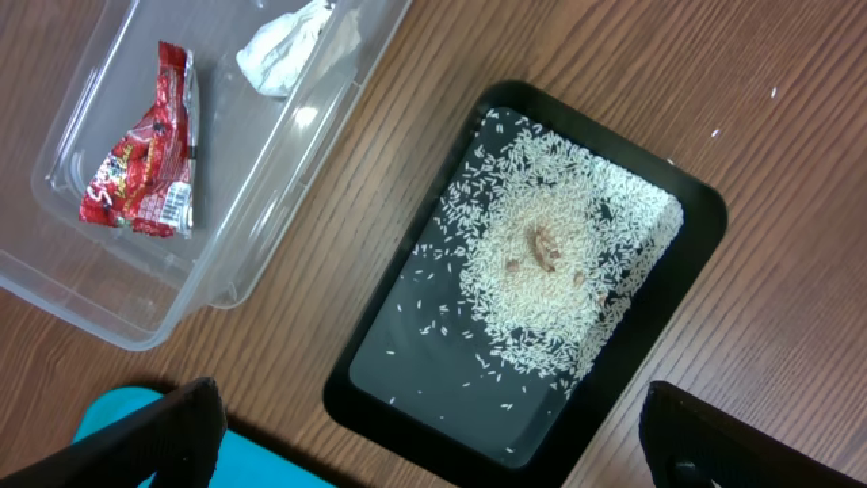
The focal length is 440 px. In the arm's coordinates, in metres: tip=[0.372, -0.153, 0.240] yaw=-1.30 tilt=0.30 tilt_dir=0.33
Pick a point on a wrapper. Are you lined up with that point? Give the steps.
Wrapper: at (136, 149)
Going straight down, the gripper lands at: (436, 245)
Error right in the image ≈ -0.204 m
Error up in the image ≈ 0.068 m
Image right, in the arm's axes = (cos(yaw), sin(yaw)) = (cos(-1.30), sin(-1.30)) = (0.267, -0.964)
Image up, in the arm's axes = (-sin(yaw), cos(yaw)) = (0.964, 0.267)
Move = error right * image right + error up * image up = -0.204 * (0.267, -0.964) + 0.068 * (0.964, 0.267) = (0.011, 0.215) m
New position = tip + move = (0.372, -0.153) + (0.011, 0.215) = (0.383, 0.062) m
Distance to move = sqrt(0.011^2 + 0.215^2) = 0.215 m
Lined up (within 0.02 m)? 0.215 >= 0.02, so no
